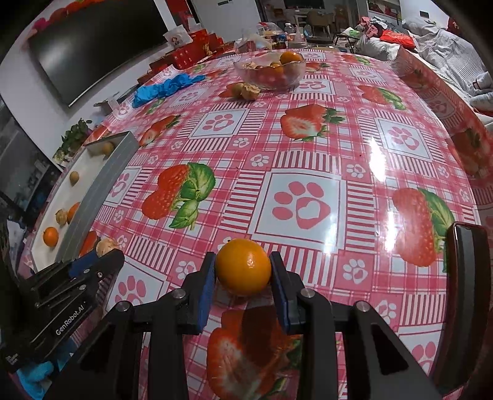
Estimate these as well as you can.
[request] Would you mind estimating how wide the small orange located at (243, 267) is? [m]
[reply] 0.031 metres
[request] Estimate the camera's range to the small orange located at (243, 267). [m]
[reply] 0.095 metres
